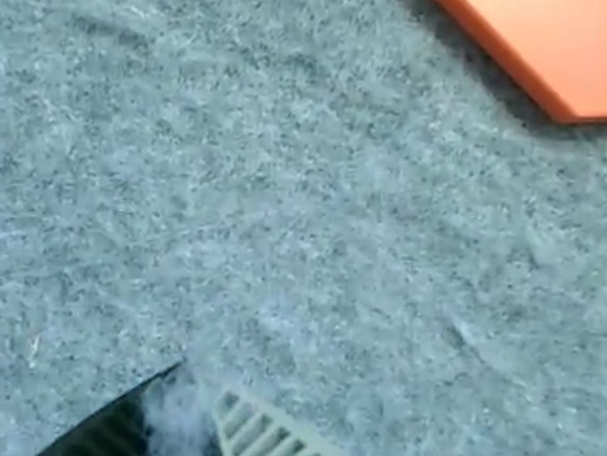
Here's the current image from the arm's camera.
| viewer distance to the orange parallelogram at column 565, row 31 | 16 cm |
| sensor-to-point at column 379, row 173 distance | 16 cm |
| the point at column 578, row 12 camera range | 16 cm |
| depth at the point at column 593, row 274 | 17 cm |
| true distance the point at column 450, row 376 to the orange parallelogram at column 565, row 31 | 8 cm |
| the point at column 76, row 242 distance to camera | 15 cm |
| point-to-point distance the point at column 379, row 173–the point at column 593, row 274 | 5 cm |
